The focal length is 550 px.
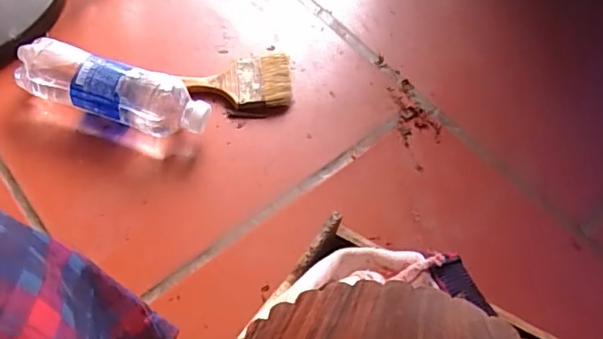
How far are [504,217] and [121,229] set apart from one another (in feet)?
1.24

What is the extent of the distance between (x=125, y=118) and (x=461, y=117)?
14.33 inches

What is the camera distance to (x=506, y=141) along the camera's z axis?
61.5 cm

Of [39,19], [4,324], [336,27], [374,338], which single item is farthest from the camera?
[336,27]

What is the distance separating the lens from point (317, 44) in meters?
0.67

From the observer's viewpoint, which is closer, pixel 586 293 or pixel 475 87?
pixel 586 293

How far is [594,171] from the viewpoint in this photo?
23.80 inches

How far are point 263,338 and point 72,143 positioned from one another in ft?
1.27

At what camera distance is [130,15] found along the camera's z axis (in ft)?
2.16

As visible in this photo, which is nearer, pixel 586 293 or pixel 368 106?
pixel 586 293

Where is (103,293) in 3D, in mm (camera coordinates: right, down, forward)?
(-150, 94, 407)

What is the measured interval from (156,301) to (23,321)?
7.06 inches

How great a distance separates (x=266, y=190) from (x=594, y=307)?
31.5 centimetres

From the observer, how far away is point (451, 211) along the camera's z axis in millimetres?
577

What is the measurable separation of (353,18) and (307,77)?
110mm

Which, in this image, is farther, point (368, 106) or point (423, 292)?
point (368, 106)

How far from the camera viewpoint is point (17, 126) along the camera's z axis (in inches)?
22.46

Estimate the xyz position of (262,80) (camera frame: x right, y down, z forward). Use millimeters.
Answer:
(-44, -99, 610)

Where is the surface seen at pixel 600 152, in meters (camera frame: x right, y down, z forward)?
(0.309, -0.019, 0.618)

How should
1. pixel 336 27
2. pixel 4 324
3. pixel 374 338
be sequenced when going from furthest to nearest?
1. pixel 336 27
2. pixel 4 324
3. pixel 374 338

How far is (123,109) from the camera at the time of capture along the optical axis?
54.8 centimetres

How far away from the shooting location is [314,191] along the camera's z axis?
0.56 metres

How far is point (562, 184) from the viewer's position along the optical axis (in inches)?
23.35
